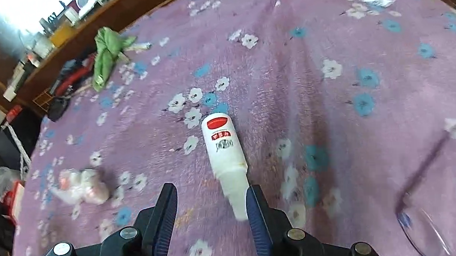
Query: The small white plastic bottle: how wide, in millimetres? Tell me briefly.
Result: To fit around the small white plastic bottle, the fingers should spread 30 millimeters.
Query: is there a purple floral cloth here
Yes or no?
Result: yes
